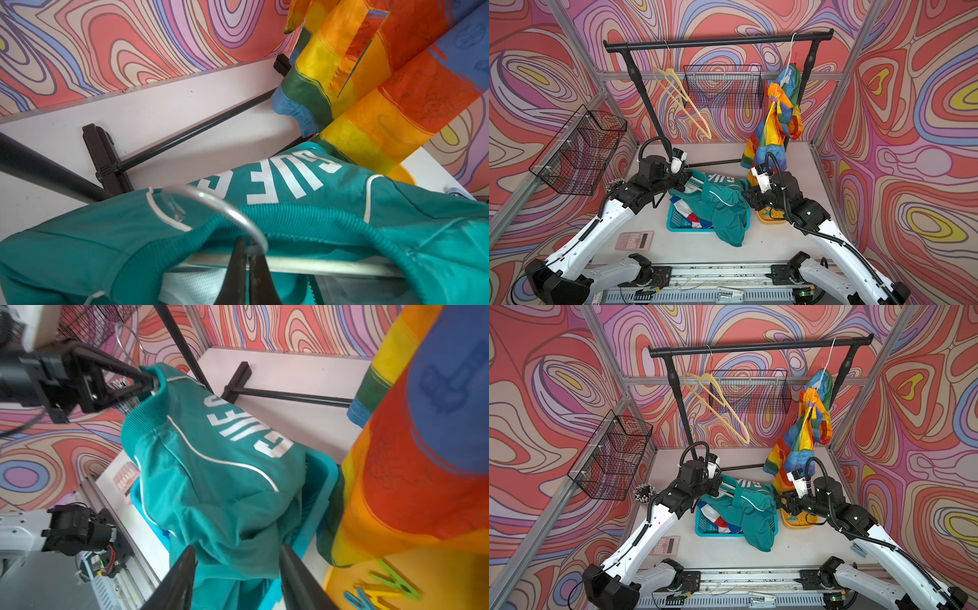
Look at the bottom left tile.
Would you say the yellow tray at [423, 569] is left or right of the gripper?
Right.
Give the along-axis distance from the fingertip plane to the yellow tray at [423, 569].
Approx. 94 mm.
